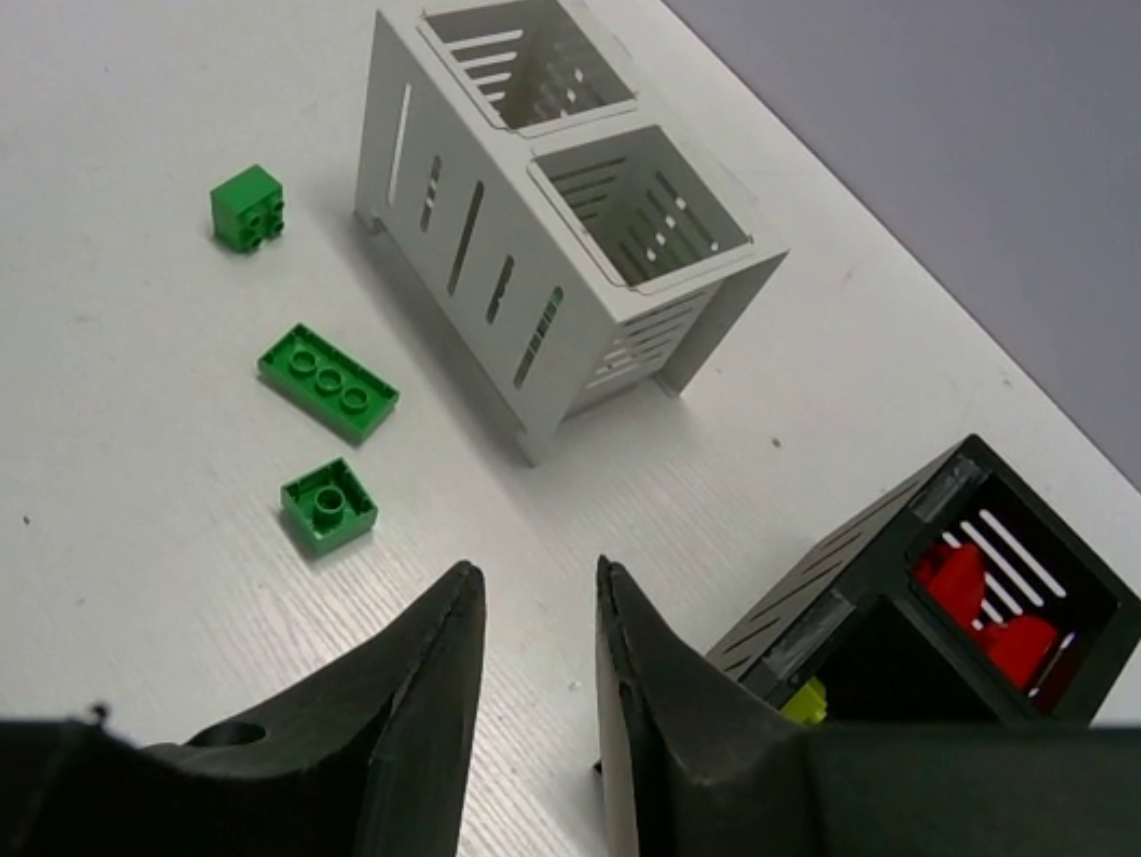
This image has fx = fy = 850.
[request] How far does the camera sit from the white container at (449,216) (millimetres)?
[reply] The white container at (449,216) sits about 404 millimetres away.
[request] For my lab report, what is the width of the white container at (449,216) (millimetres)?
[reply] About 153 millimetres.
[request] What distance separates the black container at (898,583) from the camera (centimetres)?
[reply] Its depth is about 32.1 centimetres.
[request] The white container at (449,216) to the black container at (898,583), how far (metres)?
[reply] My estimate is 0.261 metres.
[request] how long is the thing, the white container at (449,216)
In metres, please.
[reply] Maybe 0.229 metres.
